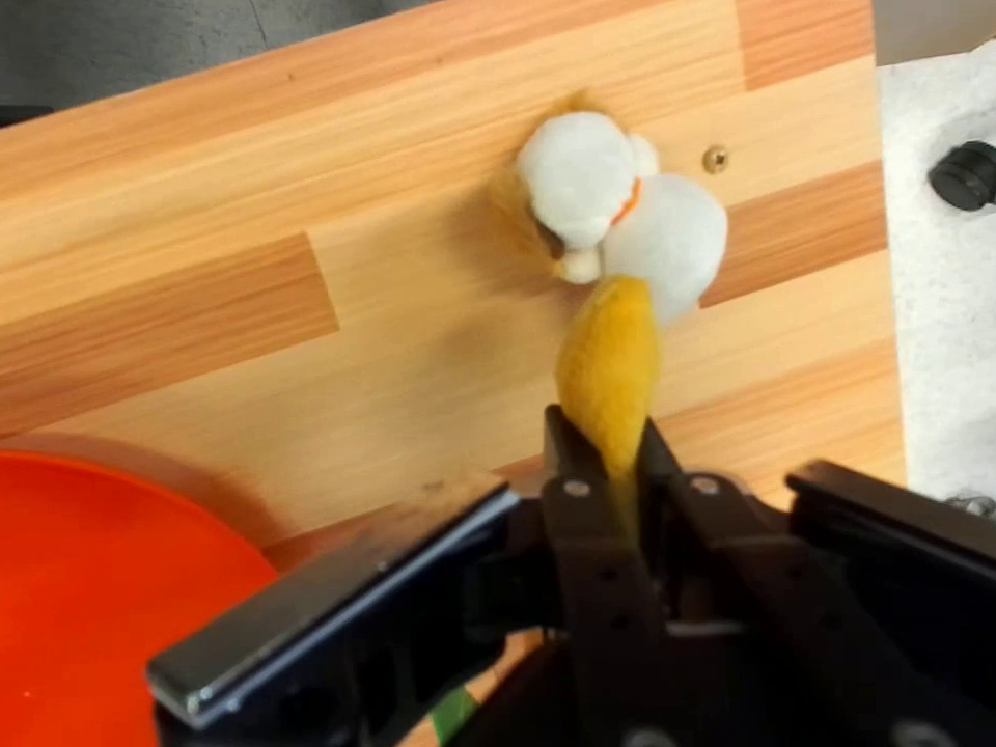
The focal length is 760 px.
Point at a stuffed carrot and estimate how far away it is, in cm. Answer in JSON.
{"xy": [610, 357], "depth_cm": 16.0}
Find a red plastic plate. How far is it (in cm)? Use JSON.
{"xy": [9, 592], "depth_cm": 23.2}
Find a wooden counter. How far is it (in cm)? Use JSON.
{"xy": [394, 416], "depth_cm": 23.7}
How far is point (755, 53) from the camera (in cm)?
21.8
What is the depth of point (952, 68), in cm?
84.3
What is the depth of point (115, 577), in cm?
23.5
